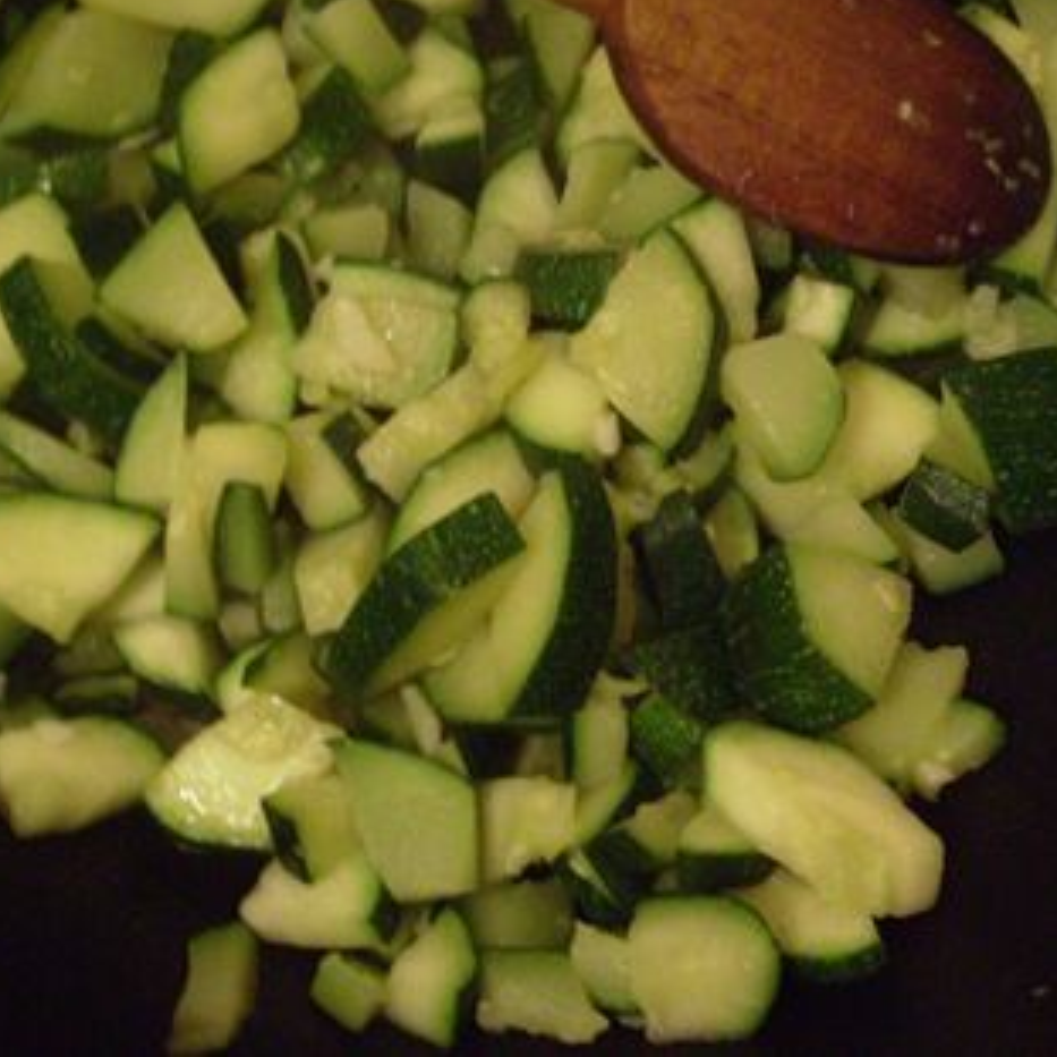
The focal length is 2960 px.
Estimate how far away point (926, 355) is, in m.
0.426
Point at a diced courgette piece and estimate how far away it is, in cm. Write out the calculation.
Location: (542, 613)
Edge pixels: (494, 722), (599, 480)
Size in the image = √((599 - 494)² + (722 - 480)²) = 264 px
Physical size ≈ 3.5 cm
Distance from the camera = focal length × physical size / size in the image = 2960 × 3.5 / 264 = 39.2 cm
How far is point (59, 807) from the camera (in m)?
0.407
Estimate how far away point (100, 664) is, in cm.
42.5
